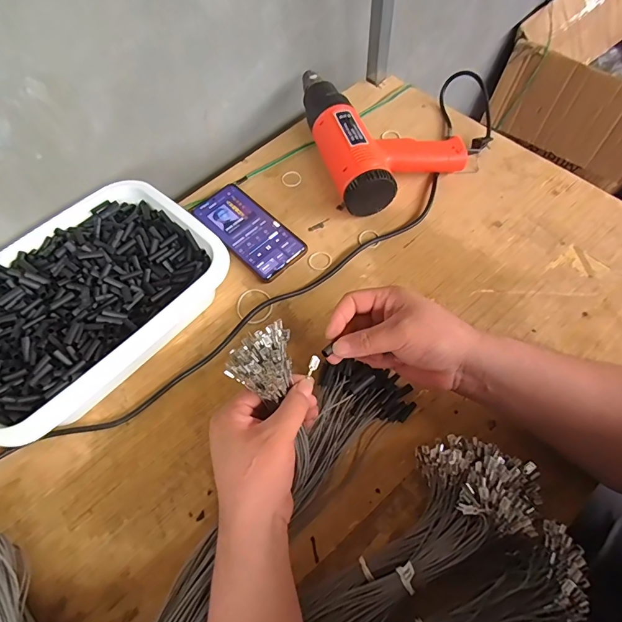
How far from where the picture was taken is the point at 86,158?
0.53 m

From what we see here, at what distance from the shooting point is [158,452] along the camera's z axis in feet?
1.41

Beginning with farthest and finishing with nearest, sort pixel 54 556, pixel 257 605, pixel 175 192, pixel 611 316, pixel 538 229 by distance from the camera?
pixel 175 192 → pixel 538 229 → pixel 611 316 → pixel 54 556 → pixel 257 605

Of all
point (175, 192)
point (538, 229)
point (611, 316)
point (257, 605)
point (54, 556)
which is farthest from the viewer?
point (175, 192)

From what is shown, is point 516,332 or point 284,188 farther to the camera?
point 284,188

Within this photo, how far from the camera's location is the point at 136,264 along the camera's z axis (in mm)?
472

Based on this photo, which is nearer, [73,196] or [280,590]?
[280,590]

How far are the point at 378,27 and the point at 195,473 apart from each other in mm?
693

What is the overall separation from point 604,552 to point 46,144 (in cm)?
79.1

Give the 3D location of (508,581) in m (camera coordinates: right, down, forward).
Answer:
(0.165, 0.227, 0.341)

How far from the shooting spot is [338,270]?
0.53 meters

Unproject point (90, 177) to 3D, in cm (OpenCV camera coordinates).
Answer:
(-29.7, -18.0, 54.9)

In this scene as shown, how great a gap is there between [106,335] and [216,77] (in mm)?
410

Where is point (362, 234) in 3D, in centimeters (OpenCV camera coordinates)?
(7.0, -10.3, 55.2)

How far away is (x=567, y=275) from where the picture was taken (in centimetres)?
50.5

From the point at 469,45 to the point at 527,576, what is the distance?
3.789 ft

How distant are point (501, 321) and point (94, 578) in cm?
50.4

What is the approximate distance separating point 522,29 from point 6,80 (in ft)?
4.35

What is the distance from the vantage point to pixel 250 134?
0.70 m

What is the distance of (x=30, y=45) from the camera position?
0.42 m

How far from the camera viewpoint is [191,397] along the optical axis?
45.9cm

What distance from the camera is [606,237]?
53.4cm

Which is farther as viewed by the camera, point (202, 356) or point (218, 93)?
point (218, 93)
